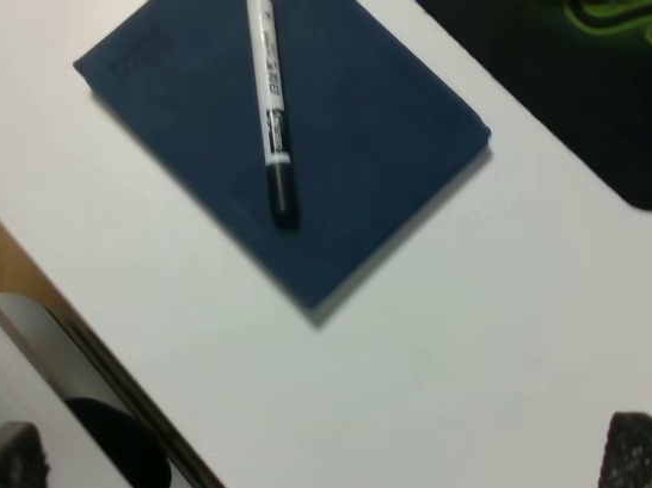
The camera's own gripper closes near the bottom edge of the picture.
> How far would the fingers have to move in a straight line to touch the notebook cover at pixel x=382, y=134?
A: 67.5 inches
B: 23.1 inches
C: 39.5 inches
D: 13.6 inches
D
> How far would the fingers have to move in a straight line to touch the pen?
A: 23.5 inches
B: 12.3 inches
B
